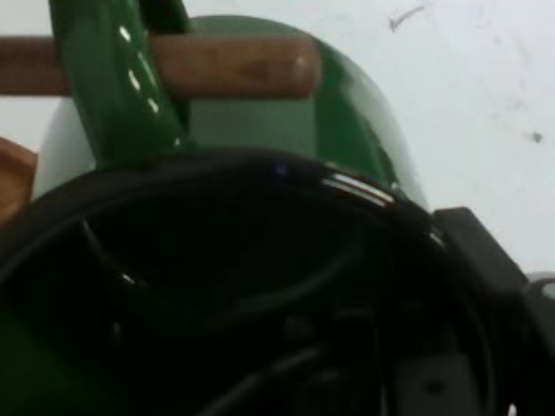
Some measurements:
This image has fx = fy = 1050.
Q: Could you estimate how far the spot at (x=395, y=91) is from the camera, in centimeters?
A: 39.8cm
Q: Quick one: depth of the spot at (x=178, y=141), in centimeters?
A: 14.9cm
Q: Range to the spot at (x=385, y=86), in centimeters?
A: 39.8cm
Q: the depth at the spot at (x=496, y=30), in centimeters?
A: 43.6cm
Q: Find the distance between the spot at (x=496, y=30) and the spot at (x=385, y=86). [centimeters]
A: 6.9cm
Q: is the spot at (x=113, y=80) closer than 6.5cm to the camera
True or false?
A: false
